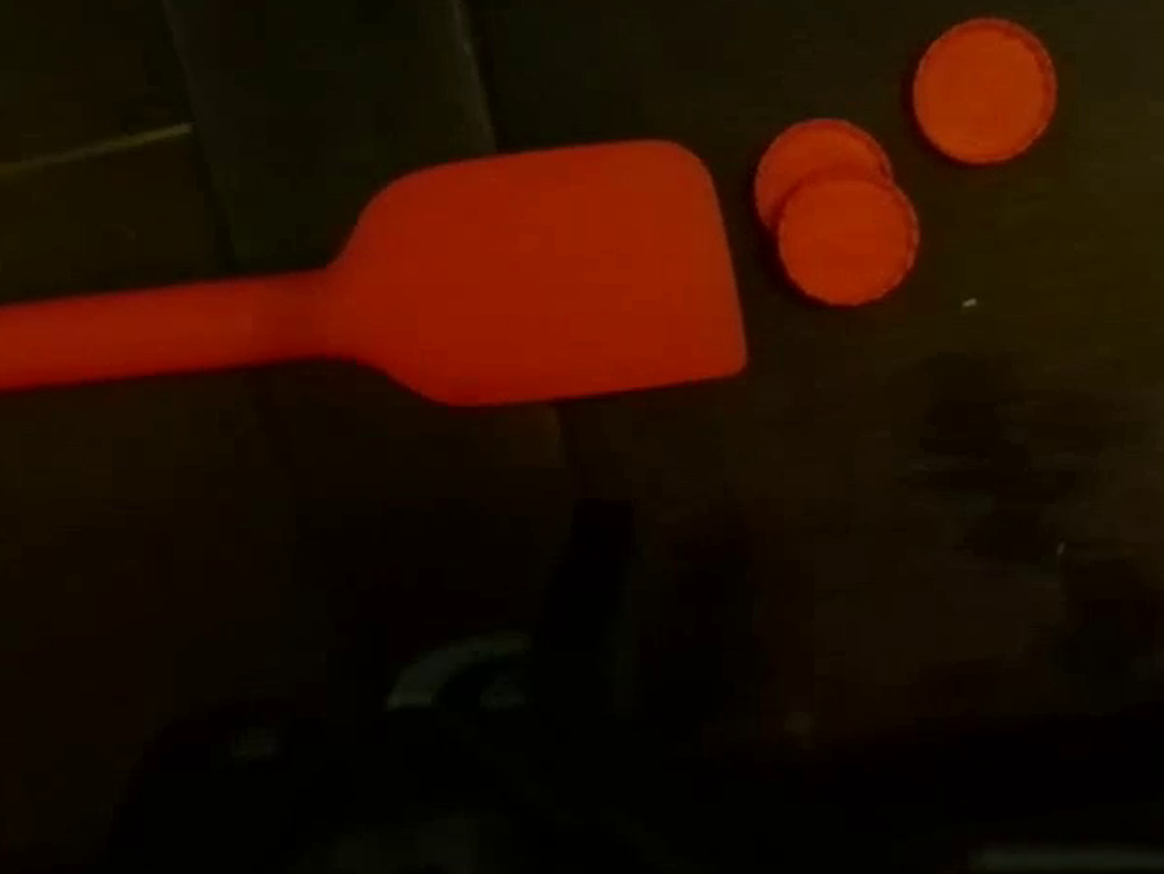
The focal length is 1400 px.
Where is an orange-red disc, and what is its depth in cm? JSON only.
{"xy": [987, 81], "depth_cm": 30.8}
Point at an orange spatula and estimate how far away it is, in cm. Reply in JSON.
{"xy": [529, 281], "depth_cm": 31.7}
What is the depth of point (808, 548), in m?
0.34
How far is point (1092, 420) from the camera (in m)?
0.34
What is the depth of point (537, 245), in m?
0.32
